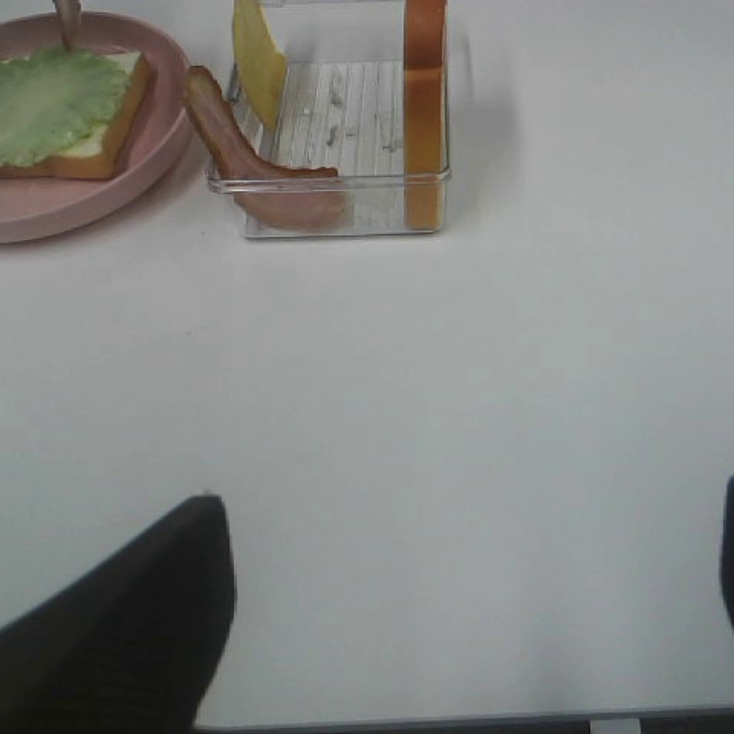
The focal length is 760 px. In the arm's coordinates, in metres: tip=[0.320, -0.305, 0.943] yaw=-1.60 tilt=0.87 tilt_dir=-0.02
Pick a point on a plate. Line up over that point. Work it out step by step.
Plate: at (69, 214)
Where the gripper would land: (461, 681)
Error right in the picture ≈ -0.221 m
Error up in the picture ≈ 0.248 m
Picture right, in the arm's axes = (cos(yaw), sin(yaw)) = (cos(-1.60), sin(-1.60)) = (-0.029, -1.000)
Picture up, in the arm's axes = (-sin(yaw), cos(yaw)) = (1.000, -0.029)
Move = error right × picture right + error up × picture up = -0.221 × (-0.029, -1.000) + 0.248 × (1.000, -0.029) = (0.254, 0.214) m
Goal = tip + move = (0.320, -0.305) + (0.254, 0.214) = (0.574, -0.091) m
Length of the move = √(0.254² + 0.214²) = 0.332 m
Already lined up (within 0.02 m)? 0.332 ≥ 0.02, so no
